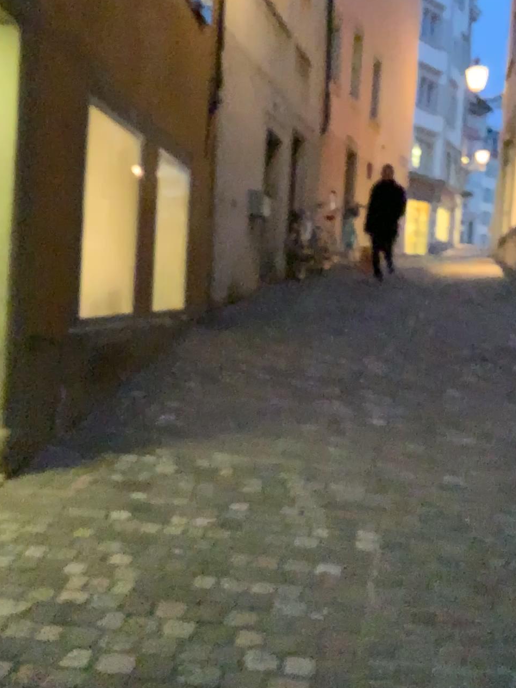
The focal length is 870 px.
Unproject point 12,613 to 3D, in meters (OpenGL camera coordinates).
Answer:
(-0.72, -0.79, -2.55)

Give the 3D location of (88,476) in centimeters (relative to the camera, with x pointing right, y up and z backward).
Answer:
(-74, -58, -384)

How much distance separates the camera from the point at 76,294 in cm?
451

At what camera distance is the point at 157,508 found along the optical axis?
11.3 feet

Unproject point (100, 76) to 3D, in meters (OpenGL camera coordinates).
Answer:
(-0.85, 1.45, -4.72)

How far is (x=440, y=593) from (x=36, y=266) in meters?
2.34

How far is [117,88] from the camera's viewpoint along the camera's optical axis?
16.3 feet

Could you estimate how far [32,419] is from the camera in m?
4.13

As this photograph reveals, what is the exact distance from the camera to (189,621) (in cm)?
252

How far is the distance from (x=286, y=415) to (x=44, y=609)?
2416 mm

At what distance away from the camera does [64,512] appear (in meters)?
3.39

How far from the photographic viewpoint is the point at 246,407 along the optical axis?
4.95 m

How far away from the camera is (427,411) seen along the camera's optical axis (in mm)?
4926

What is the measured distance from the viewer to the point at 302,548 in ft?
10.0
